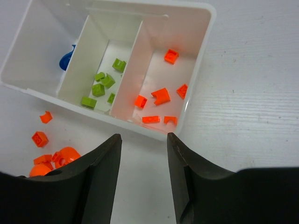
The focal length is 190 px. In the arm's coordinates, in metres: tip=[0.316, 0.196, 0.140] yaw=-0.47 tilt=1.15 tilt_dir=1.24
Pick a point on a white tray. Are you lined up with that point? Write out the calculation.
White tray: at (201, 56)
Spot straight below the gripper: (152, 140)
Offset right in the picture ≈ 0.050 m
Offset up in the picture ≈ 0.076 m
Picture right, in the arm's axes = (cos(yaw), sin(yaw)) = (cos(-0.47), sin(-0.47)) = (0.892, -0.453)
Picture up, in the arm's axes = (-sin(yaw), cos(yaw)) = (0.453, 0.892)
Move = offset right × picture right + offset up × picture up = 0.050 × (0.892, -0.453) + 0.076 × (0.453, 0.892) = (0.079, 0.045) m
New position = tip + move = (0.316, 0.196) + (0.079, 0.045) = (0.395, 0.241) m
Length of the move = √(0.079² + 0.045²) = 0.091 m
Lined up (within 0.02 m)? 0.091 ≥ 0.02, so no
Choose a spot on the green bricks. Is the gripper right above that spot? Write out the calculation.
Green bricks: at (100, 86)
Spot straight below the gripper: (152, 140)
Offset right in the picture ≈ -0.107 m
Offset up in the picture ≈ 0.097 m
Picture right, in the arm's axes = (cos(yaw), sin(yaw)) = (cos(-0.47), sin(-0.47)) = (0.892, -0.453)
Picture up, in the arm's axes = (-sin(yaw), cos(yaw)) = (0.453, 0.892)
Move = offset right × picture right + offset up × picture up = -0.107 × (0.892, -0.453) + 0.097 × (0.453, 0.892) = (-0.052, 0.135) m
New position = tip + move = (0.316, 0.196) + (-0.052, 0.135) = (0.264, 0.331) m
Length of the move = √((-0.052)² + 0.135²) = 0.145 m
Lined up (within 0.02 m)? 0.145 ≥ 0.02, so no
